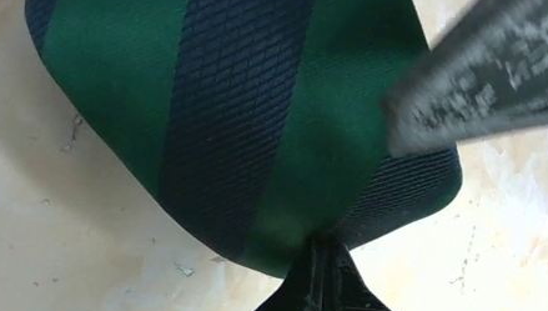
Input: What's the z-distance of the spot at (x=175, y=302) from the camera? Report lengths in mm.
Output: I'd estimate 163 mm.
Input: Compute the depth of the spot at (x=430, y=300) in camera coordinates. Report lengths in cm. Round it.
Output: Around 22 cm.
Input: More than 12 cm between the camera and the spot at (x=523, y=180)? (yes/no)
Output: Yes
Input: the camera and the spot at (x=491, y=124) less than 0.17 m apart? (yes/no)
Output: Yes
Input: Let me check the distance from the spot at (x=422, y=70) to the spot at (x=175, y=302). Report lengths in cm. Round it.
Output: It comes to 11 cm.
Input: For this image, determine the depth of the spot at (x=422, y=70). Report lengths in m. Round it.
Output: Roughly 0.08 m.
